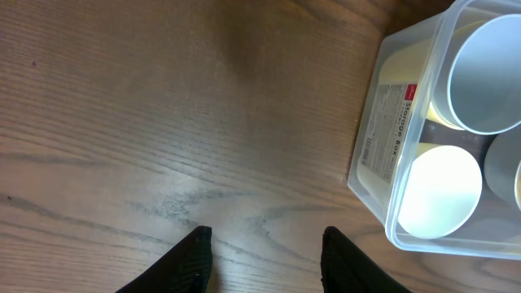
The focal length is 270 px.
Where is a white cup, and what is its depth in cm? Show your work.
Pixel: (442, 194)
Opposite edges: (431, 238), (454, 146)
Size in pixels = √((454 - 431)² + (238 - 146)²) = 95 px
True size ≈ 7.4 cm
Depth = focal length × true size / size in pixels = 270 × 7.4 / 95 = 21.0 cm
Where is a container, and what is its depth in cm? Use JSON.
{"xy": [395, 122], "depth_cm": 20.5}
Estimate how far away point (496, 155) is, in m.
0.30
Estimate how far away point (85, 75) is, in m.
0.23
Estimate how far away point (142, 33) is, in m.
0.23
